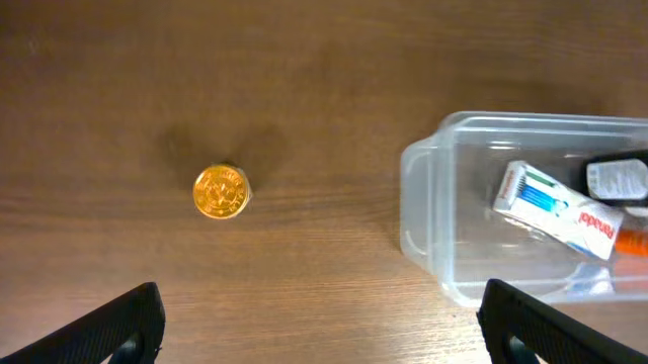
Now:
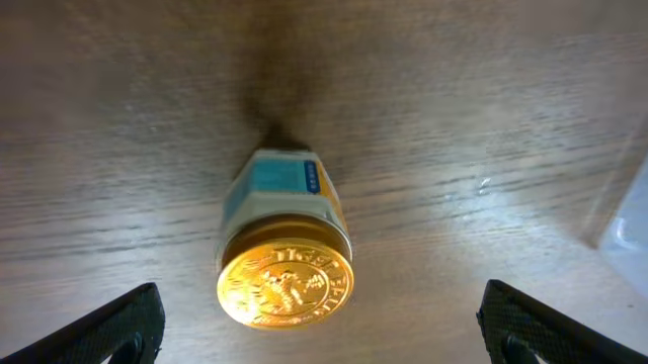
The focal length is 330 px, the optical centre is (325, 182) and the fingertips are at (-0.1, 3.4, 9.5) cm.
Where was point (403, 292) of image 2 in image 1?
[292, 275]
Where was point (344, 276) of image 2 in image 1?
[242, 186]
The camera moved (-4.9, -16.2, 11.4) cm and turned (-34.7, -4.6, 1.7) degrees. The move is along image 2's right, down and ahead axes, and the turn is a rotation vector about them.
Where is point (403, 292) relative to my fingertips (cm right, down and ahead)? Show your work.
In image 1: (292, 275)
Lens distortion: small
Corrected for the turn = (292, 275) rotated by (34.7, 4.6, -1.7) degrees = (319, 69)
Disparity in y = 69 − 292 = -223 px
Pixels from centre = 69 − 182 = -113 px
Depth = (focal length × move down − pixels from centre × move ahead) / disparity = (330 × (-16.2) − (-113) × 11.4) / (-223) = (-5346 − (-1288.2)) / (-223) = -4057.8 / (-223) = 18.2 cm
Right of the camera = (x − centre x) × depth / focal length = (403 − 325) × 18.2 / 330 = 4.3 cm
Down from the camera = (y − centre y) × depth / focal length = (292 − 182) × 18.2 / 330 = 6.1 cm
Offset = (right, down, depth) − fingertips = (4.3, 6.1, 18.2) − (-0.1, 3.4, 9.5) = (4.4, 2.7, 8.7) cm
Is that point where the fingertips would close? no
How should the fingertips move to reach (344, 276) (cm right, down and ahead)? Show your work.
In image 1: (242, 186)
Lens distortion: small
Corrected for the turn = (242, 186) rotated by (34.7, 4.6, -1.7) degrees = (254, -36)
Disparity in y = -36 − 276 = -312 px
Pixels from centre = -36 − 182 = -218 px
Depth = (focal length × move down − pixels from centre × move ahead) / disparity = (330 × (-16.2) − (-218) × 11.4) / (-312) = (-5346 − (-2485.2)) / (-312) = -2860.8 / (-312) = 9.2 cm
Right of the camera = (x − centre x) × depth / focal length = (344 − 325) × 9.2 / 330 = 0.5 cm
Down from the camera = (y − centre y) × depth / focal length = (276 − 182) × 9.2 / 330 = 2.6 cm
Offset = (right, down, depth) − fingertips = (0.5, 2.6, 9.2) − (-0.1, 3.4, 9.5) = (0.6, -0.8, -0.3) cm
Is that point where the fingertips would close? yes
